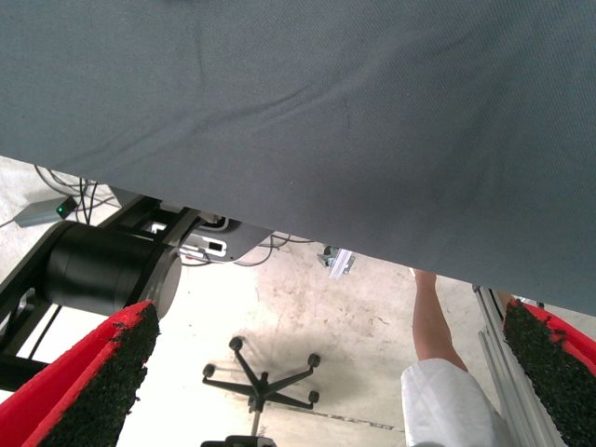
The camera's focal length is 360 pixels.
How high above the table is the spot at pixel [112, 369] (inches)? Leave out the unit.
6
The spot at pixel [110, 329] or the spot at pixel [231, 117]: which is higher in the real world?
spot at pixel [110, 329]
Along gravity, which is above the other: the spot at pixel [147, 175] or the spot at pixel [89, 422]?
spot at pixel [89, 422]
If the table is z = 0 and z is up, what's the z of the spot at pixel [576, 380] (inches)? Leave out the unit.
6
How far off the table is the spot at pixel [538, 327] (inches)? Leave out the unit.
5
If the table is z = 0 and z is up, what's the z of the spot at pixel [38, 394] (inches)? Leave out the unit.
6
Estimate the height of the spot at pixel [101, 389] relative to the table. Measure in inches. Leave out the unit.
6
